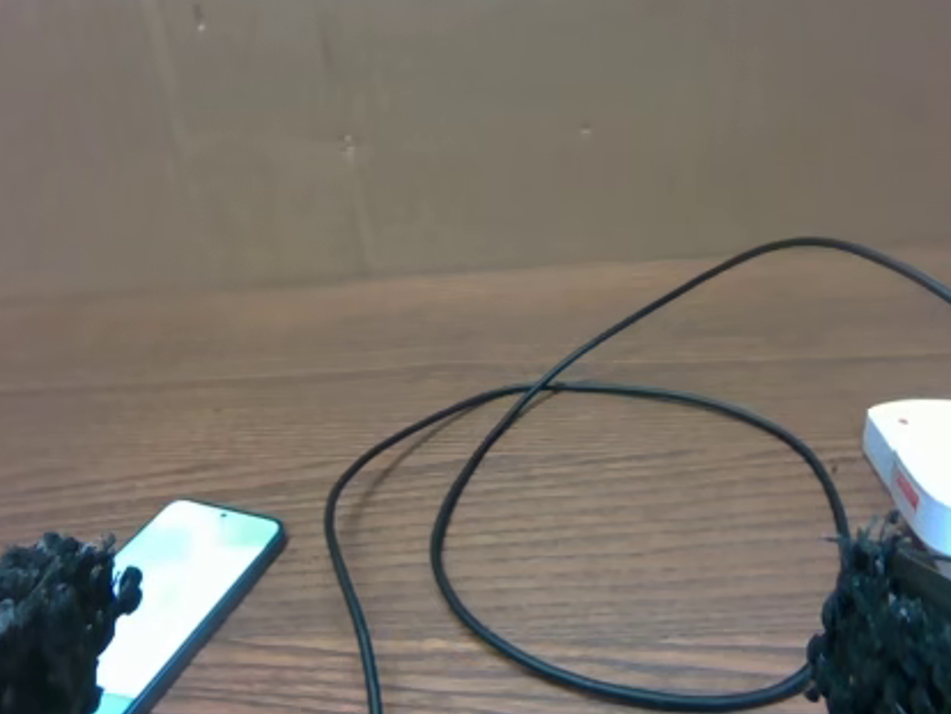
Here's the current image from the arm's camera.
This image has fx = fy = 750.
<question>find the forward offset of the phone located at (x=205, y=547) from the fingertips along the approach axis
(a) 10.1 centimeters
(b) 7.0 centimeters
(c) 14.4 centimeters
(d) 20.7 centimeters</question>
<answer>(d) 20.7 centimeters</answer>
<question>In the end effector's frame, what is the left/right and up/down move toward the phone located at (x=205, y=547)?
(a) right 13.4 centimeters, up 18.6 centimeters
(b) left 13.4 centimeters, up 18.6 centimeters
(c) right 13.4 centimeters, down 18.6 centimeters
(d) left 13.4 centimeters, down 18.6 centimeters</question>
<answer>(d) left 13.4 centimeters, down 18.6 centimeters</answer>
